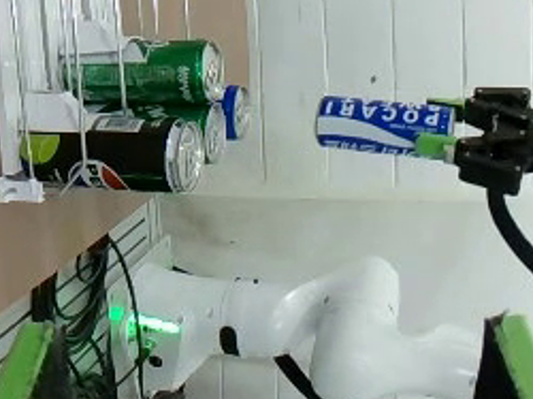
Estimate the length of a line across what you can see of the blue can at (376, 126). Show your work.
True span ≈ 12.8 cm
Endpoints: (316, 121), (450, 133)
Apparent span = sqrt((450 - 316)^2 + (133 - 121)^2) = 135 px
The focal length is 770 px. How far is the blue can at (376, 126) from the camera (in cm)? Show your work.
Depth = focal length * true span / apparent span = 770 * 12.8 / 135 = 73.0 cm
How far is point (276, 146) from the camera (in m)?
2.237
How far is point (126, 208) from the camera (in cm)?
80.8
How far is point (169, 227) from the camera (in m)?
2.415
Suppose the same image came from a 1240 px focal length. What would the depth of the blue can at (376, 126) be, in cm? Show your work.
Depth = focal length * true span / apparent span = 1240 * 12.8 / 135 = 117.6 cm
